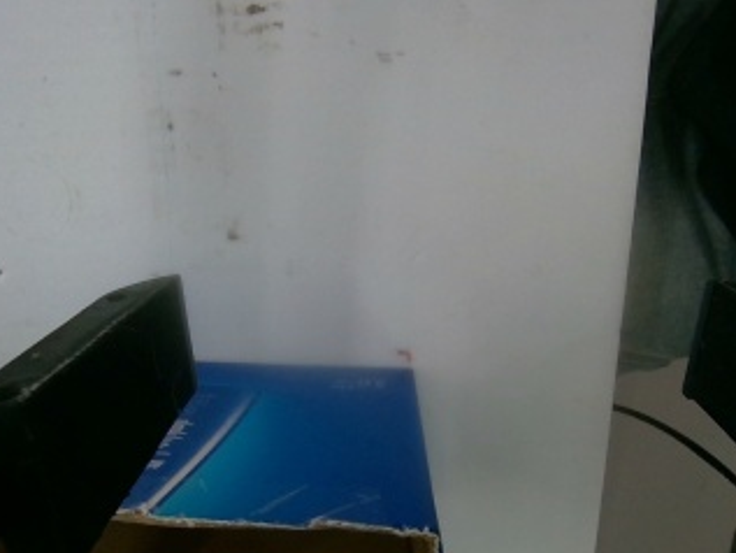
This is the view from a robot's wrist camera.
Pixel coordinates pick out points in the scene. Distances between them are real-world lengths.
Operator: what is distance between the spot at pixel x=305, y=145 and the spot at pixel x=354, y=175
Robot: Approx. 3.5 centimeters.
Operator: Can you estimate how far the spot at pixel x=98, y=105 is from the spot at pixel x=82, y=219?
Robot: Approx. 7.1 centimeters.
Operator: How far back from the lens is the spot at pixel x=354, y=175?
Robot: Approx. 31.6 centimeters.
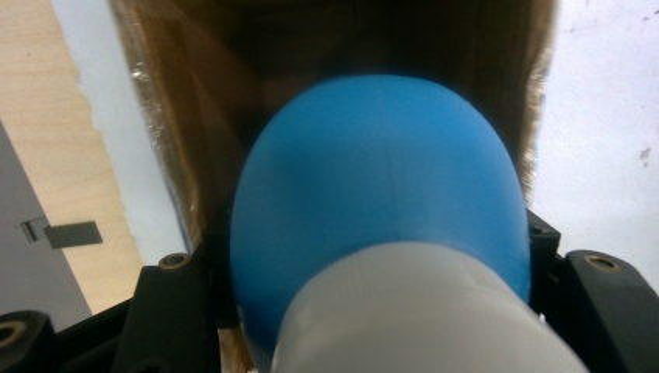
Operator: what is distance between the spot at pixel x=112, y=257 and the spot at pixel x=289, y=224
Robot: Approx. 30.1 centimeters.
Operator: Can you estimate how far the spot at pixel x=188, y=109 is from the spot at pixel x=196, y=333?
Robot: Approx. 6.4 centimeters.
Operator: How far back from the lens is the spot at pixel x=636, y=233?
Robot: Approx. 28.7 centimeters.
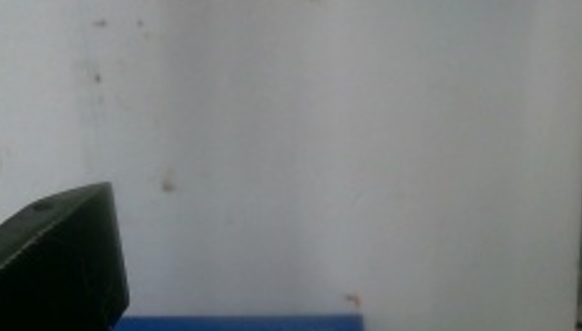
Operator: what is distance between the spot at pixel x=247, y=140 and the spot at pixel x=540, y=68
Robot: Approx. 18.1 centimeters.
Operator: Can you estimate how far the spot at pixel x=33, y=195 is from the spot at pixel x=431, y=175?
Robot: Approx. 24.7 centimeters.
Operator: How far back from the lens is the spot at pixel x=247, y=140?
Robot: Approx. 33.1 centimeters.
